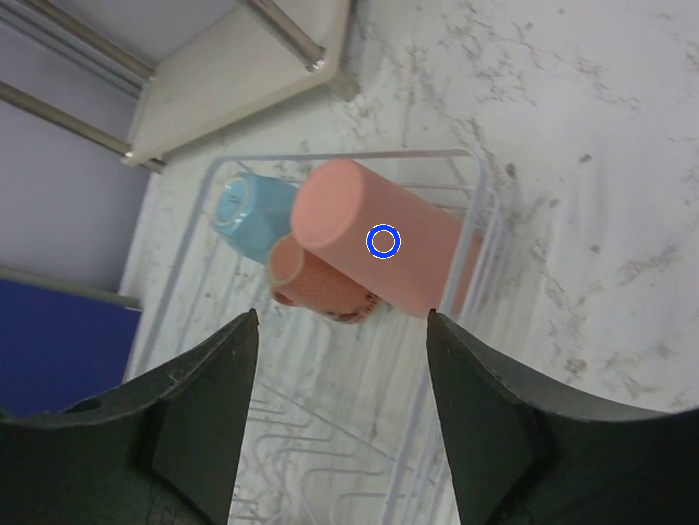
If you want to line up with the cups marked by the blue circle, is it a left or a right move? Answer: Right
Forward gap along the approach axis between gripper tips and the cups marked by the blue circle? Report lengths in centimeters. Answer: 9.6 cm
